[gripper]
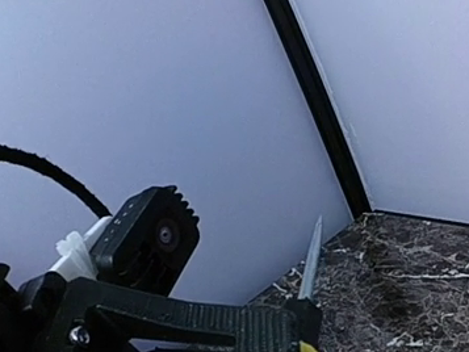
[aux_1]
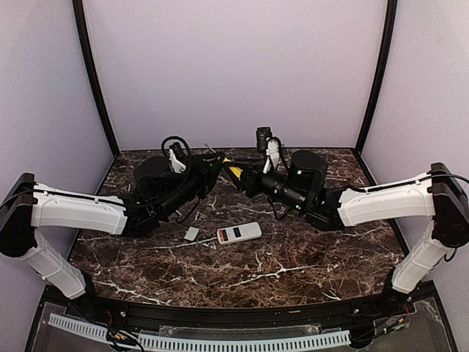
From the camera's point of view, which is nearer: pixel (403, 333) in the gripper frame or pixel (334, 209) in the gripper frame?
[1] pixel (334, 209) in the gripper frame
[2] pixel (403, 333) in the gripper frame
[2]
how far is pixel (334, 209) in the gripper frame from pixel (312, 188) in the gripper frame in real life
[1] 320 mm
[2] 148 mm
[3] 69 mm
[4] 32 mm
[3]
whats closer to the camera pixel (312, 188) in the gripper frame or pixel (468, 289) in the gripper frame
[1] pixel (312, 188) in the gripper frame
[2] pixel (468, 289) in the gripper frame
[2]
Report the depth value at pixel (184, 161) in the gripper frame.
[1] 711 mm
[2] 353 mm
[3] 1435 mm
[1]
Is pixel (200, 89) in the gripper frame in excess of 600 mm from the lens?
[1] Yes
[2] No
[1]
